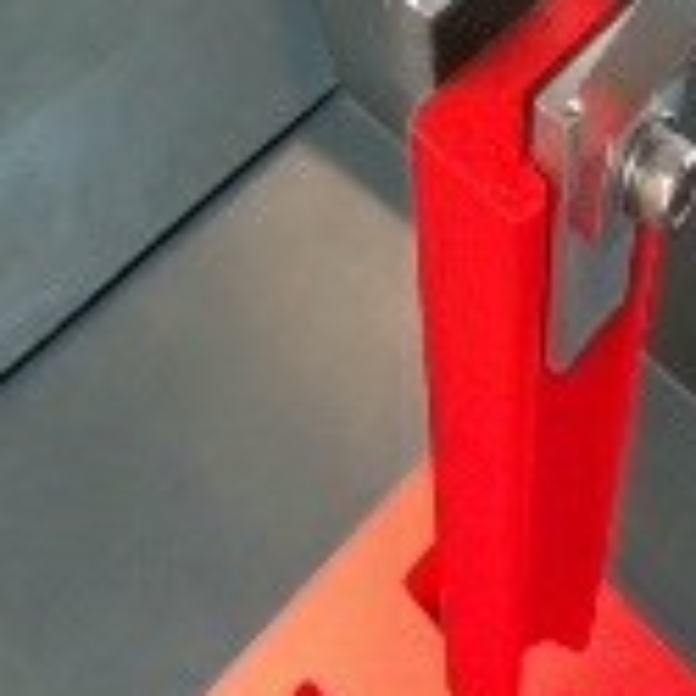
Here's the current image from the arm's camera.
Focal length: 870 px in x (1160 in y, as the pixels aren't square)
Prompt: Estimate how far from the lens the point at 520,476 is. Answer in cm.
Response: 15.3 centimeters

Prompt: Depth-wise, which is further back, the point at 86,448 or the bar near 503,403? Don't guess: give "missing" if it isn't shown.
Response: the point at 86,448

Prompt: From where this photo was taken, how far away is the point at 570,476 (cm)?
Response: 17.6 centimeters

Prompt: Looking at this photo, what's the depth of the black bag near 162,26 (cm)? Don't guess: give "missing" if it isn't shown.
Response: missing

